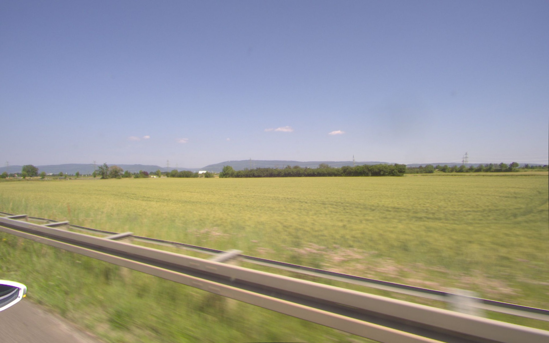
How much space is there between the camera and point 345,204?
21.9 metres

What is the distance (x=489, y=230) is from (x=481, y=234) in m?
1.33

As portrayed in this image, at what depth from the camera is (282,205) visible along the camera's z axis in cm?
2101

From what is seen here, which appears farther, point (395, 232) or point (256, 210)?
point (256, 210)

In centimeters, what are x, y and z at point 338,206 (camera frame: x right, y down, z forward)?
(472, 215, 2090)

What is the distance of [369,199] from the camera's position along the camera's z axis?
2519 cm

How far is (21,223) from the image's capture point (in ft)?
16.5

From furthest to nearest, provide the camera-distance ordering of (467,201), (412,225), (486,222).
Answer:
(467,201) → (486,222) → (412,225)

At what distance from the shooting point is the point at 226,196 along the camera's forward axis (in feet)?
99.4

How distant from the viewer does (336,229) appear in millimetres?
9738

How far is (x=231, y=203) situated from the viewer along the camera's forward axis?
2224cm

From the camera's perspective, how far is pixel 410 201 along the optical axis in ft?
78.6

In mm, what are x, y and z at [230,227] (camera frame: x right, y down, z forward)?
(-1619, 1775, 10251)

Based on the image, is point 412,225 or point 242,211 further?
point 242,211

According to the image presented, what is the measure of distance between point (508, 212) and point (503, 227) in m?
7.83

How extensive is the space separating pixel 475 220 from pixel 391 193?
59.6 feet

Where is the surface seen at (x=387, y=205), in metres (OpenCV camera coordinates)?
(8.49, 2.09, 21.14)

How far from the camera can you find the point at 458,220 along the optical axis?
14853 millimetres

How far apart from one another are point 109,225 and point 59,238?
279 cm

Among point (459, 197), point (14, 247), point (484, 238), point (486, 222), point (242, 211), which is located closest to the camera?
point (14, 247)

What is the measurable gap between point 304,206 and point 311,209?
1.44 m

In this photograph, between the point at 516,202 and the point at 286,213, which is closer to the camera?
the point at 286,213

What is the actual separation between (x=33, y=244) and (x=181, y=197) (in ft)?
79.6
